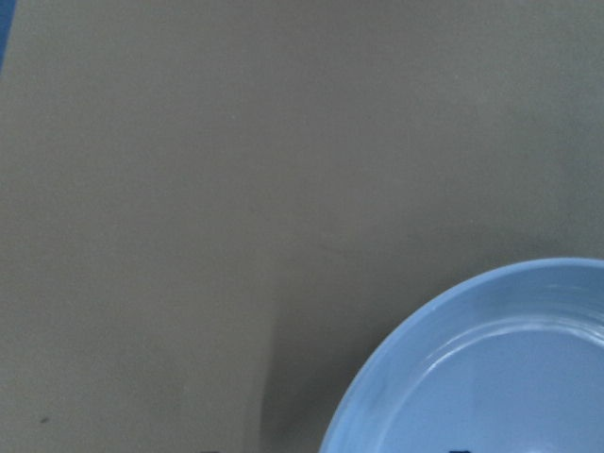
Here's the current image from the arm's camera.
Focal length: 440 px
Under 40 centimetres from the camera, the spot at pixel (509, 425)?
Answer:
Yes.
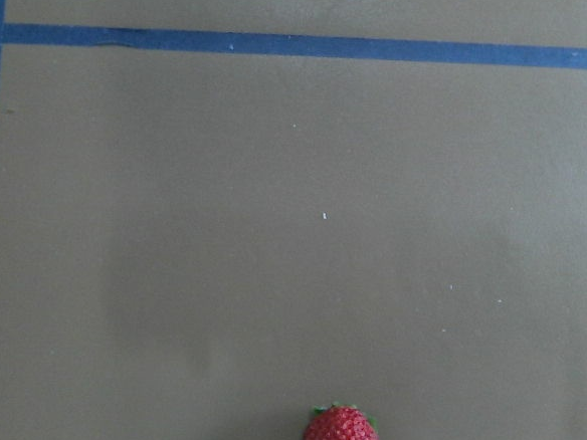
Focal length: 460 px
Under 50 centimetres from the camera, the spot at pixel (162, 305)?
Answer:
Yes.
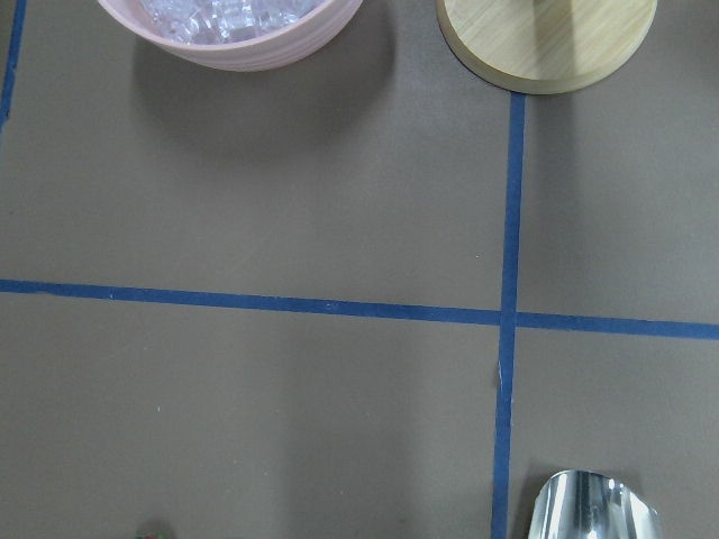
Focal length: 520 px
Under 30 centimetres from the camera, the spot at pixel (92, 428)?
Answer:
No.
